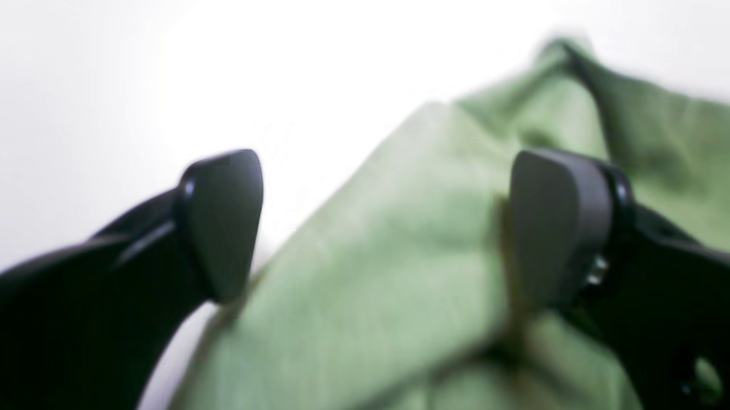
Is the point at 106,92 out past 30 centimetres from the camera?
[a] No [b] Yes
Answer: a
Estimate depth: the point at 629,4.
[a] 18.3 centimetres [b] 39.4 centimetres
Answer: a
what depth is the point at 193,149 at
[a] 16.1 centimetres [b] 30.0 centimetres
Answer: a
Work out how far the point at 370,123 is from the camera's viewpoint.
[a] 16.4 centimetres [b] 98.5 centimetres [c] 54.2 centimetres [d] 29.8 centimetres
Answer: a
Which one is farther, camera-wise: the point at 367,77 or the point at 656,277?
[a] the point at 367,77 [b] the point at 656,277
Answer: a
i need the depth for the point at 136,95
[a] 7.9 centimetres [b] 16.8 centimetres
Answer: b
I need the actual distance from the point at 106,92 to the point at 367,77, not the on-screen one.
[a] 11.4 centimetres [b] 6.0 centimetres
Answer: a
